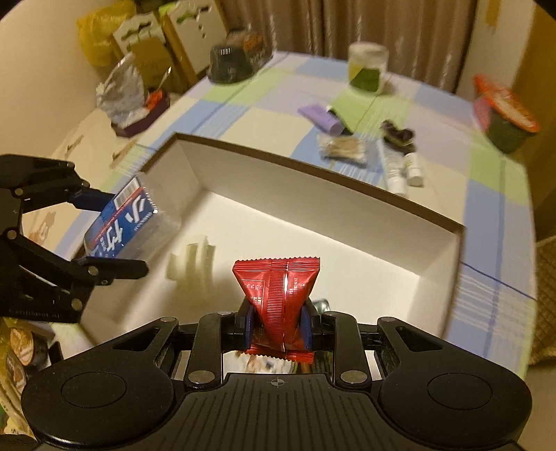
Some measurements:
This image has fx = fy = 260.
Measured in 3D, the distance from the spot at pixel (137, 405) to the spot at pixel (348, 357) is 56 millimeters.
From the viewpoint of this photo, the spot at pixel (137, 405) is 42 millimeters away.
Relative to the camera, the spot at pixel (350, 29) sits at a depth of 1022 millimeters.
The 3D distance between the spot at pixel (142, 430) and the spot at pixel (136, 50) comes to 1393 millimeters.
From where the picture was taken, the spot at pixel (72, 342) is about 280 millimeters away.
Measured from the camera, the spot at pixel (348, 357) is 65 millimeters away.
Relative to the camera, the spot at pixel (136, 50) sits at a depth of 848 millimeters.
